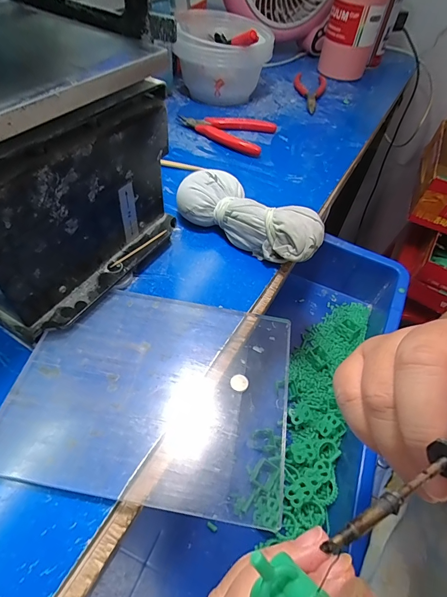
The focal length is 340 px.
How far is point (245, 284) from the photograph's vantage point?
0.286 metres

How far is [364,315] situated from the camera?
0.446m

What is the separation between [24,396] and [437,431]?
8.51 inches

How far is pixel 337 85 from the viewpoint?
55.9 cm

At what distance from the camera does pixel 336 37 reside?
539 millimetres

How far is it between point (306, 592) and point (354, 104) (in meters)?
0.600

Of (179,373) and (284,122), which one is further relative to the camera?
(284,122)

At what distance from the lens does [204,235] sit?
318 mm

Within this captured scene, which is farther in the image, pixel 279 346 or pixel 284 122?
pixel 284 122

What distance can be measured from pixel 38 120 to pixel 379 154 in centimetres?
86.2

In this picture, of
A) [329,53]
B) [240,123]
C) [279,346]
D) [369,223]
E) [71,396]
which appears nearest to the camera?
[71,396]

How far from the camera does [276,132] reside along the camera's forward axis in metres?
0.448

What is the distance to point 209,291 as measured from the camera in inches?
10.93

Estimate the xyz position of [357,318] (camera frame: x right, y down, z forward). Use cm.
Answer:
(17.3, 2.6, 44.2)

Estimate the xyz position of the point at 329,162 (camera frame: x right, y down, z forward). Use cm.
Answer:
(12.8, -16.4, 41.4)

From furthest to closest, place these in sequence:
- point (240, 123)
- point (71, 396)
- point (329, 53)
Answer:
point (329, 53)
point (240, 123)
point (71, 396)

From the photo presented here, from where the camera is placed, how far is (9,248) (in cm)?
18.3

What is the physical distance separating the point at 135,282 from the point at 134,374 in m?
0.085

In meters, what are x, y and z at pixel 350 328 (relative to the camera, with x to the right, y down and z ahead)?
(0.154, 0.037, 0.415)

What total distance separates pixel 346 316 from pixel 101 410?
33.1 cm

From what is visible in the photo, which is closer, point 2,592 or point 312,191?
point 2,592

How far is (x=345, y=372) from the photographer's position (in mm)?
161

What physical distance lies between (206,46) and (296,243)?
0.303 meters
